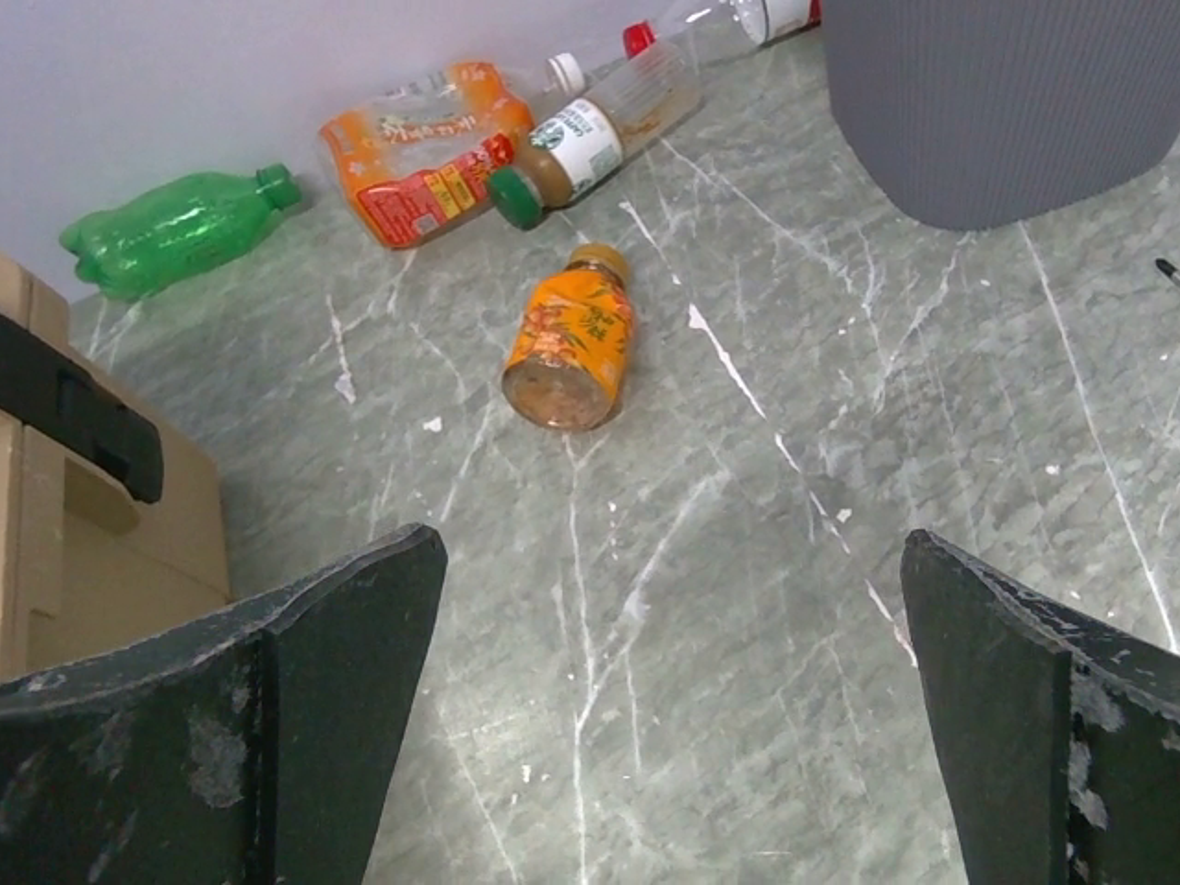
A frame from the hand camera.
Checking: how far is the white cap located at (565, 72) from my camera right now? Measure in m. 0.588 m.
How long is the bottle located at (142, 244), as best you can tell? Measure in m. 0.164 m.
